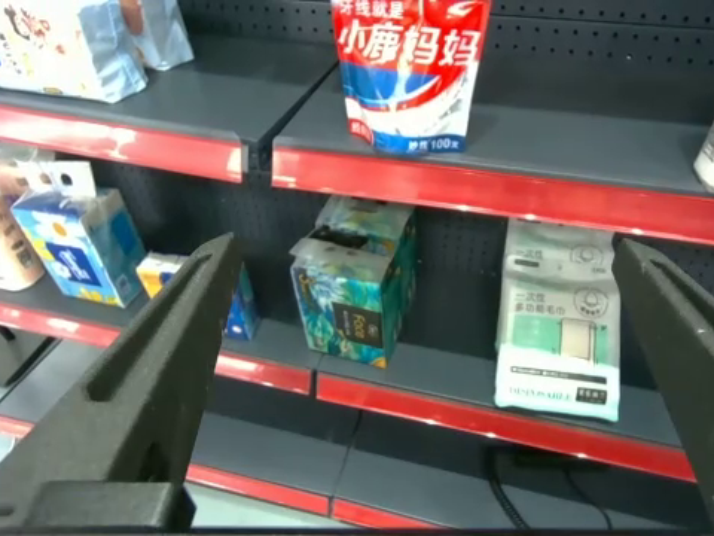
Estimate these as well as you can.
Depth estimate for the point at (637, 152), please.

45.4 cm.

Depth estimate for the point at (702, 24), please.

54.1 cm.

Depth estimate for the point at (449, 133), please.

45.9 cm.

Depth estimate for the point at (671, 212), please.

41.1 cm.

